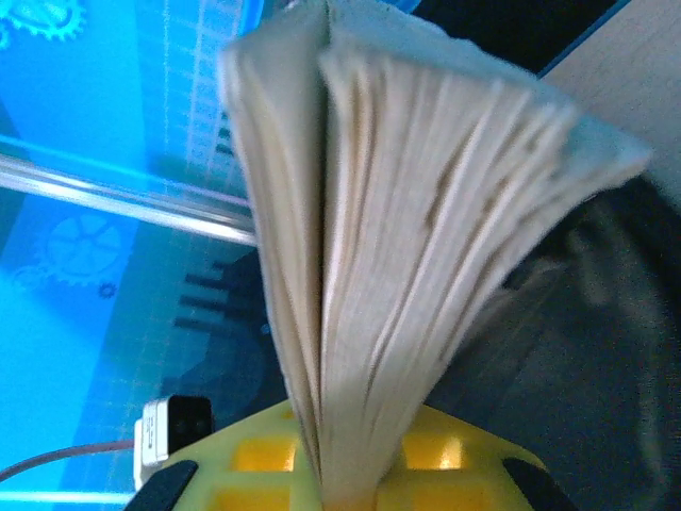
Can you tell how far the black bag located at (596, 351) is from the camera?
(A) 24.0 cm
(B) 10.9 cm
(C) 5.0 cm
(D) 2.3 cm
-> A
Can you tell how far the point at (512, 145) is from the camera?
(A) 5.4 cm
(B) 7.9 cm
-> A
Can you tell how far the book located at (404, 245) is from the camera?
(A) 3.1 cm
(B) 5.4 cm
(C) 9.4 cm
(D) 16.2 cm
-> B
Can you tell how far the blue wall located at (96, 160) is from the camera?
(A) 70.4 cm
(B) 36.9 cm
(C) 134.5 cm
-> A
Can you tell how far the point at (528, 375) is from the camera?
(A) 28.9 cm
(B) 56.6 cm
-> A
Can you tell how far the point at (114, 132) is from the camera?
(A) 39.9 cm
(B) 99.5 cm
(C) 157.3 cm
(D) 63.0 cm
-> D
